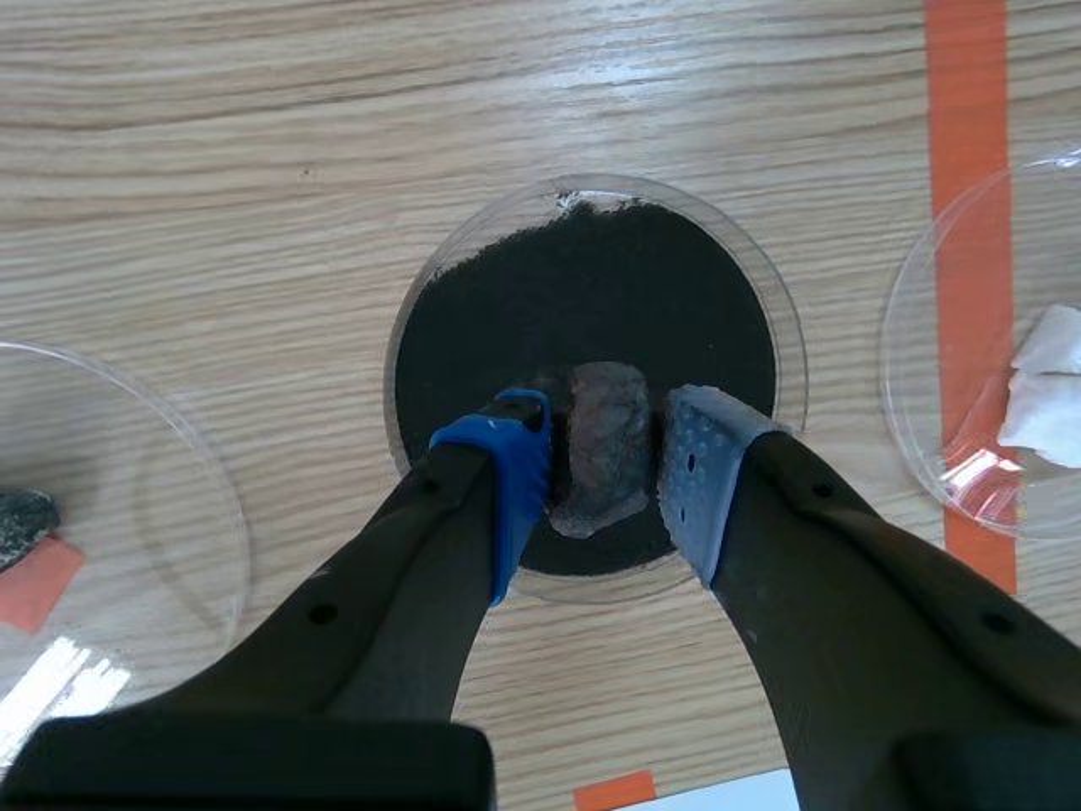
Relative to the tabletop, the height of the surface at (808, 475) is 5.4 centimetres.
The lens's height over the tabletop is 14.8 centimetres.
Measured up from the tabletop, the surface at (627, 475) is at 1.7 centimetres.
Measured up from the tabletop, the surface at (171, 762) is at 9.8 centimetres.
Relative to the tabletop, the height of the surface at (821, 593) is 6.6 centimetres.
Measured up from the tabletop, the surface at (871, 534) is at 7.0 centimetres.
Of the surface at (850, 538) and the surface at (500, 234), the surface at (850, 538) is higher.
